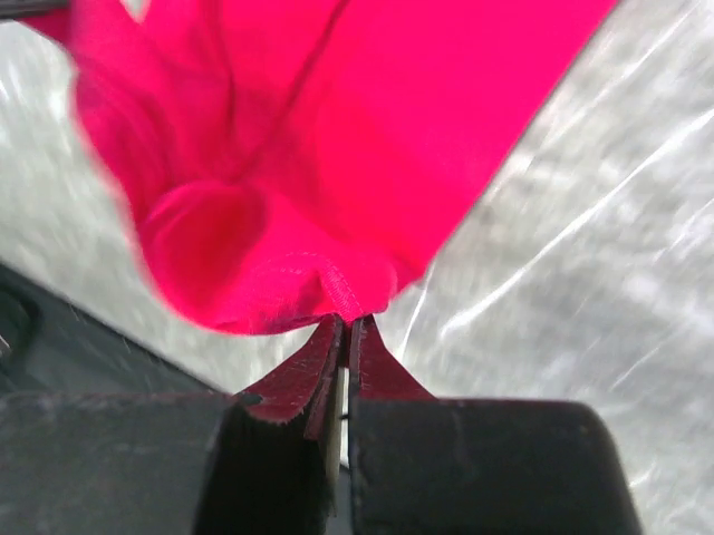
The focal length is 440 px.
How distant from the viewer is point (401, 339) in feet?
0.839

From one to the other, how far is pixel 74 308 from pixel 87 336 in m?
0.023

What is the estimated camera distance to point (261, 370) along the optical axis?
0.281 meters

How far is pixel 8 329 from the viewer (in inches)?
12.51

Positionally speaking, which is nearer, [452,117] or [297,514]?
[297,514]

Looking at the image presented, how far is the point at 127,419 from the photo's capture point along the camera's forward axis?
3.3cm

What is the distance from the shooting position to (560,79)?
0.714 ft

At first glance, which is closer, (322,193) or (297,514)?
(297,514)

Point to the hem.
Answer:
[344,292]

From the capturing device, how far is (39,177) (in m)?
0.303

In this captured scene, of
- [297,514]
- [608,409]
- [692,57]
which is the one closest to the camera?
[297,514]

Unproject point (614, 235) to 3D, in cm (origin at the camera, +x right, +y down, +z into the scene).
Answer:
(12.6, -1.5, 22.1)

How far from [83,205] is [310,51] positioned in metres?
0.191

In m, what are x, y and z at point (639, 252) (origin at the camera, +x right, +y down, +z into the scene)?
(0.138, -0.006, 0.219)

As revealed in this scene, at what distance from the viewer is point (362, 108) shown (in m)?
0.236

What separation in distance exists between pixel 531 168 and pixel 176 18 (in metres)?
0.208

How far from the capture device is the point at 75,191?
0.298 m

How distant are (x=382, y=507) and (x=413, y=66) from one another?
23.1cm
